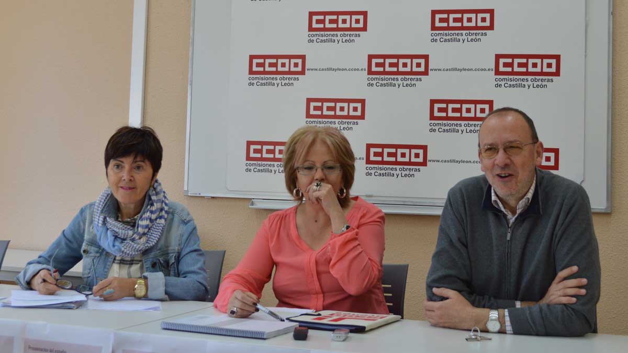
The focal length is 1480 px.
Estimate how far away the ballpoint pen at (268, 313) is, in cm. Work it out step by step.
Edges: (255, 305), (285, 321)
True size across the line of sight: about 7.6 cm
Size in pixels = sqrt((285 - 255)^2 + (321 - 305)^2) = 34 px
Depth = focal length * true size / size in pixels = 1480 * 7.6 / 34 = 330.8 cm
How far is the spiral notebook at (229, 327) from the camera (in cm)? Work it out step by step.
Edges: (166, 321), (289, 333)
True size across the line of sight: about 26.8 cm
Size in pixels = sqrt((289 - 166)^2 + (333 - 321)^2) = 124 px
Depth = focal length * true size / size in pixels = 1480 * 26.8 / 124 = 319.9 cm
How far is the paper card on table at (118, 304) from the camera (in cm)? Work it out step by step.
Edges: (85, 303), (161, 304)
True size across the line of sight: about 17.9 cm
Size in pixels = sqrt((161 - 85)^2 + (304 - 303)^2) = 76 px
Depth = focal length * true size / size in pixels = 1480 * 17.9 / 76 = 348.6 cm
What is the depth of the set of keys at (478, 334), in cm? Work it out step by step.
Edges: (465, 339), (491, 338)
True size across the line of sight: about 5.8 cm
Size in pixels = sqrt((491 - 465)^2 + (339 - 338)^2) = 26 px
Depth = focal length * true size / size in pixels = 1480 * 5.8 / 26 = 330.2 cm
